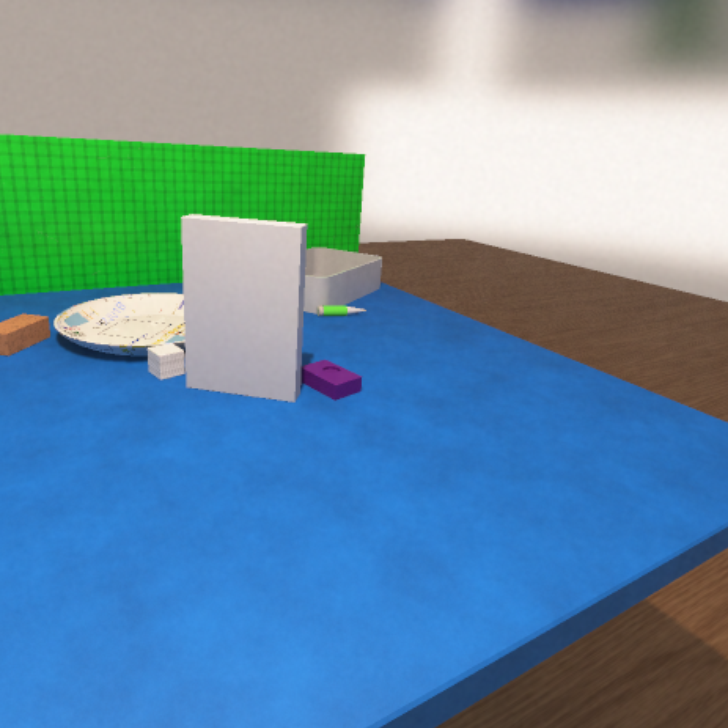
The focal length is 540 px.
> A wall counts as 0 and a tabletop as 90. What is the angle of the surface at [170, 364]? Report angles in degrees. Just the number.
0
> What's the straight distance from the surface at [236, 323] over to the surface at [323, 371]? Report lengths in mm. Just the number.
121
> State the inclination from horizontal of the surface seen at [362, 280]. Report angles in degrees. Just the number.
90
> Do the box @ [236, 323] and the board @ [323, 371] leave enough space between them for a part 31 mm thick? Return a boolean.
False
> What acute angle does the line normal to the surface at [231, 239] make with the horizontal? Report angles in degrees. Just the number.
0
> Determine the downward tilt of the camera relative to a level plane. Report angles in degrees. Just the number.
22
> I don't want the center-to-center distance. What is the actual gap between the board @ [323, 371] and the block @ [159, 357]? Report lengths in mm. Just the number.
138
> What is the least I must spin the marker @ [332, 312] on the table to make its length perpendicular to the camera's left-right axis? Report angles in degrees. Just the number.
71
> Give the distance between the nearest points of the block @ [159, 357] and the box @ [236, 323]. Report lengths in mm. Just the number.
20
